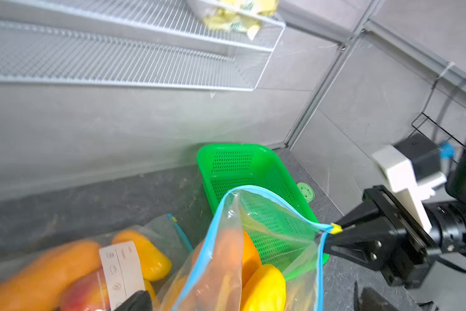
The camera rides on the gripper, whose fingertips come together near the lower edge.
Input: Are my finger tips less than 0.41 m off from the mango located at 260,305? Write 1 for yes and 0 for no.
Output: 1
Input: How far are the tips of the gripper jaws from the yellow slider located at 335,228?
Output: 0.176 m
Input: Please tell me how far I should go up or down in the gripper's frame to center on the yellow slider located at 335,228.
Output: down 0.066 m
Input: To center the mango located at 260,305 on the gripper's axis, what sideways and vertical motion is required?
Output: right 0.007 m, down 0.139 m
